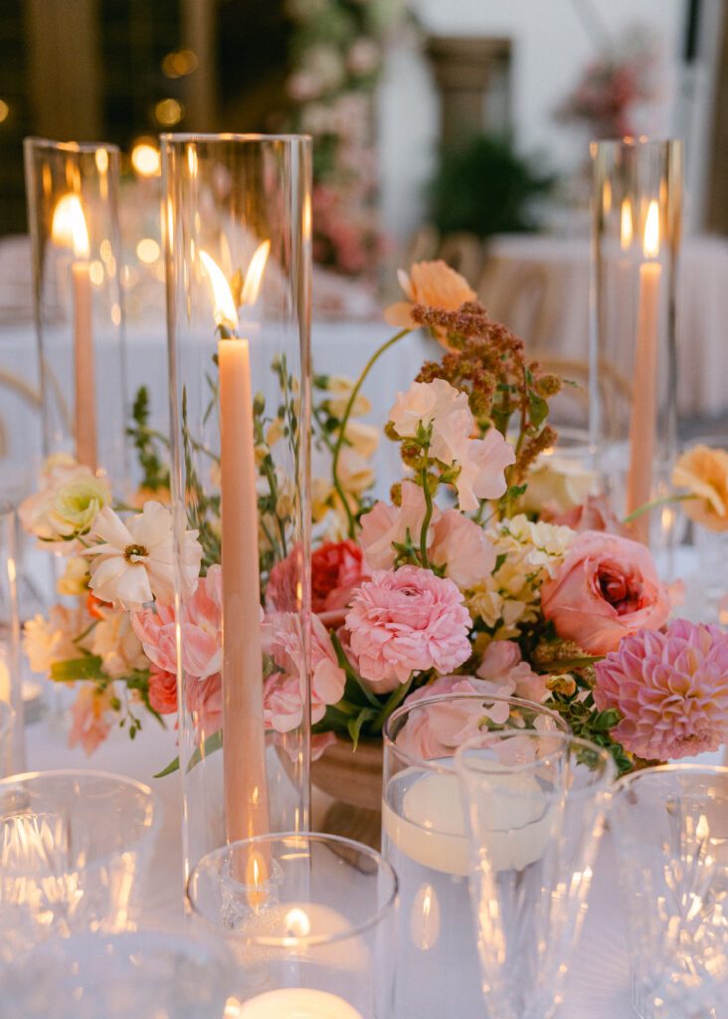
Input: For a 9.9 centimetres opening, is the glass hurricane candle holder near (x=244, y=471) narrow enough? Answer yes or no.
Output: Yes.
